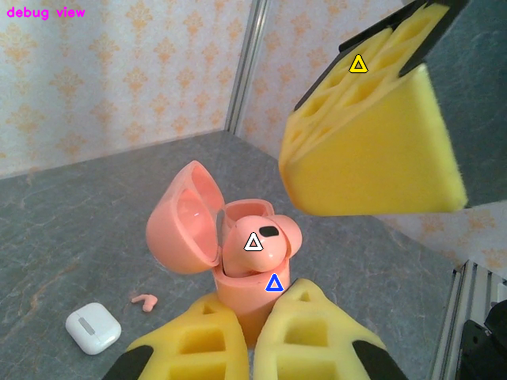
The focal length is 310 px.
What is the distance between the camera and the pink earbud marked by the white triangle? 3.0 inches
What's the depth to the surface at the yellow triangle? 3.8 inches
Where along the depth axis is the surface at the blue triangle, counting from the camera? 3.1 inches
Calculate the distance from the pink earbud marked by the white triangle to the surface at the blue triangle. 0.5 inches
